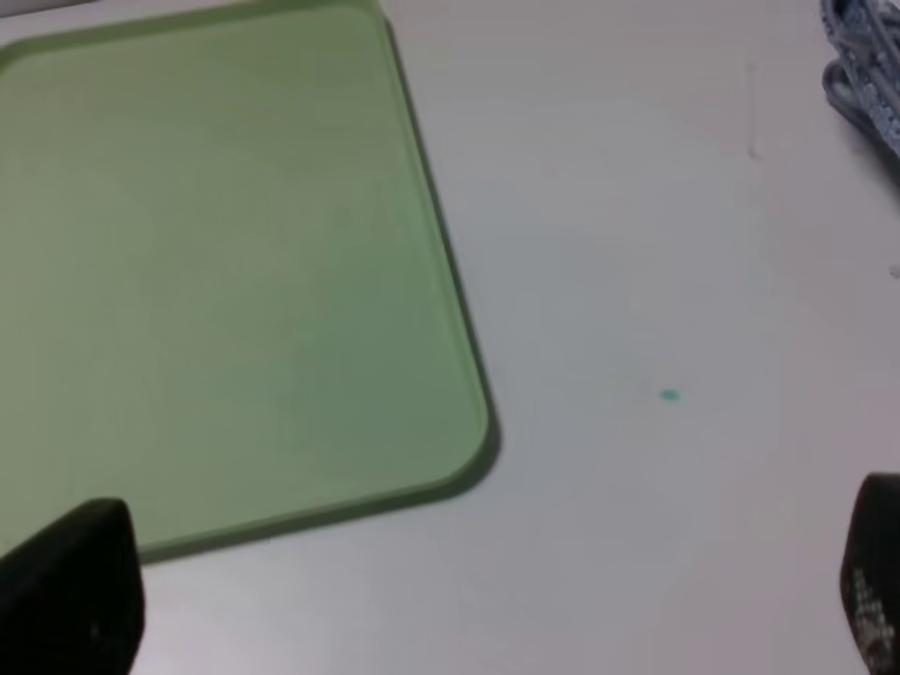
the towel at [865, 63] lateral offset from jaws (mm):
right by 204
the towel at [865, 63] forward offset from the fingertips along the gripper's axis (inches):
13.8
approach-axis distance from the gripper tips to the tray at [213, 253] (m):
0.355
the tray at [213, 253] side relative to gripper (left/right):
left
